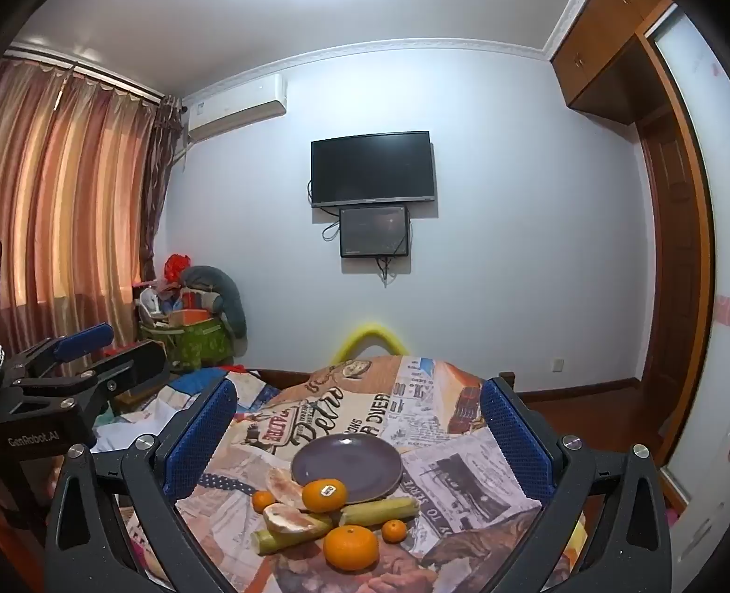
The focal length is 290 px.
Question: The spot at pixel (594,346) is less than 240 centimetres from camera, true?
Answer: yes

Question: From the camera, how far is the spot at pixel (486,68)? Don't use digits.
Answer: one hundred forty centimetres

Question: Work out how far the spot at pixel (269,455) is from the camera's viewpoint. Don't use digits.
Answer: forty-seven centimetres

Question: When you look at this picture and think about how far things are from the camera, which would you say is nearer, the spot at pixel (286,442) or the spot at pixel (308,66)?
Answer: the spot at pixel (286,442)

Question: If I'm looking through this camera, how far away is the spot at pixel (548,240)? Don't use digits.
Answer: one hundred fifty-one centimetres

